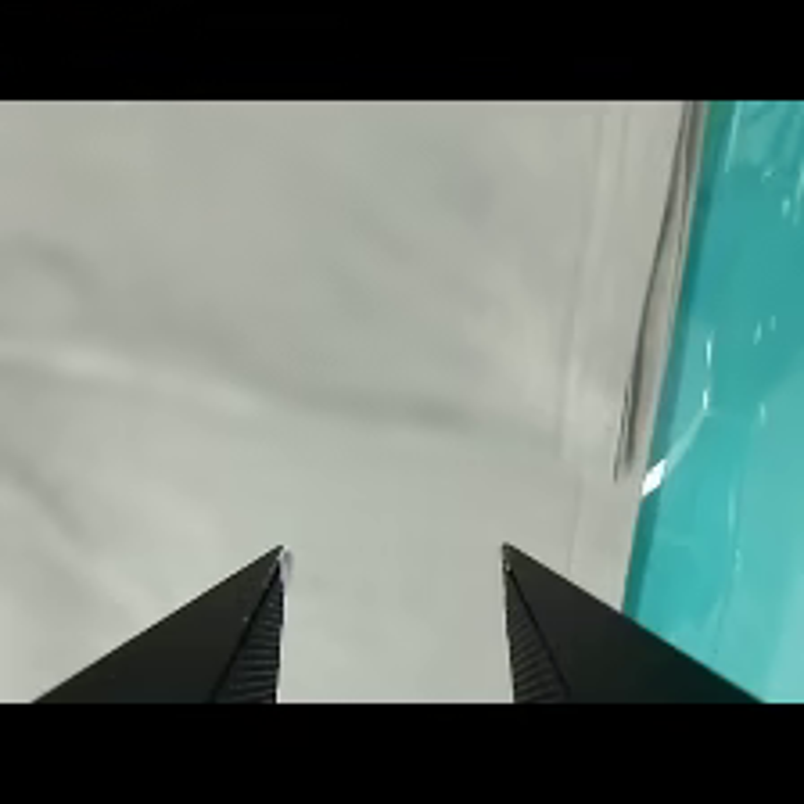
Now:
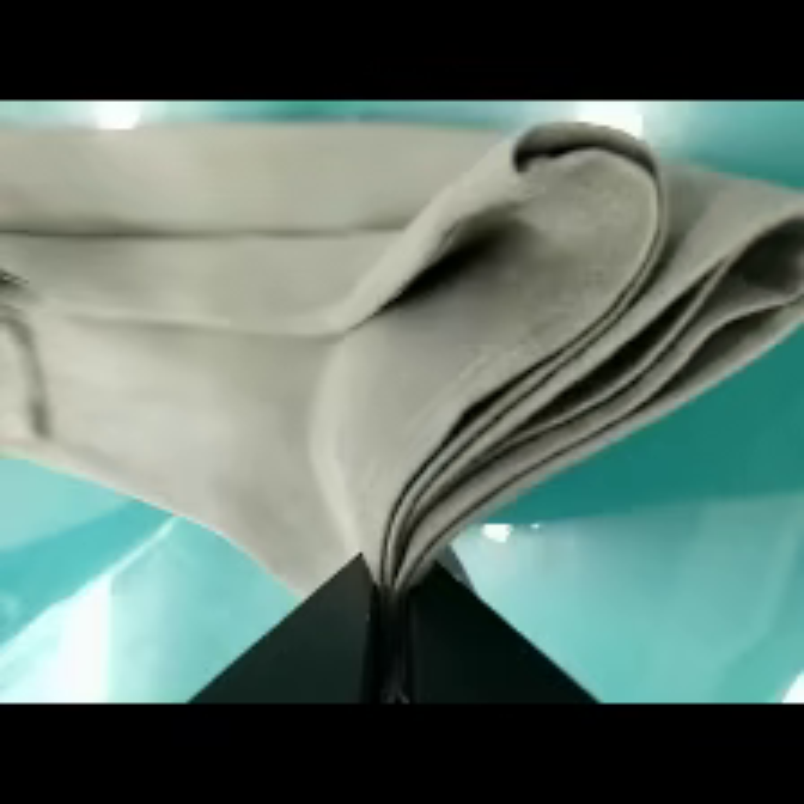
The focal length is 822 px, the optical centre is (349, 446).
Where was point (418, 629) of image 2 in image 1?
on the gripper
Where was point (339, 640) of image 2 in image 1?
on the gripper
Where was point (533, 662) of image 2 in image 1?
on the gripper
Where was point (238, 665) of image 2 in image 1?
on the gripper
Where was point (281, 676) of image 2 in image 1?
on the gripper
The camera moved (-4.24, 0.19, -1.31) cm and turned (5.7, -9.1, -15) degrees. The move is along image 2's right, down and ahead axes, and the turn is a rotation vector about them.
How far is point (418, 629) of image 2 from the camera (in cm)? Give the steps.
Match in image 1: it moves with the camera, so can't triangulate
Estimated depth ≈ 12.8 cm
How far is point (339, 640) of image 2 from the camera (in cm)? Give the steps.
Match in image 1: it moves with the camera, so can't triangulate
Estimated depth ≈ 12.1 cm
